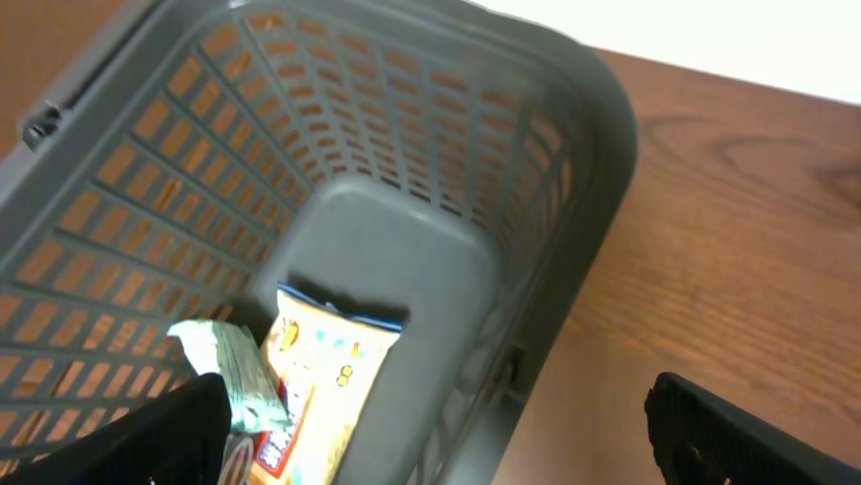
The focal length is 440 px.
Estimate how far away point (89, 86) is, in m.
0.250
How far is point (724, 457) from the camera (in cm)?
6.8
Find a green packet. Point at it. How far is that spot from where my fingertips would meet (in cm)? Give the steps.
Where the fingertips would meet: at (430, 398), depth ≈ 9.5 cm
Green packet: at (219, 348), depth ≈ 36.7 cm
Ahead = object depth - fingertip depth = 36.7 - 9.5 = 27.2 cm
Right of the fingertips ≈ -18.0 cm
Down from the fingertips ≈ 5.5 cm
Distance = √(ahead² + right² + down²) = √(27.2² + (-18.0)² + 5.5²) = 33.1 cm
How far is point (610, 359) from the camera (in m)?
0.435
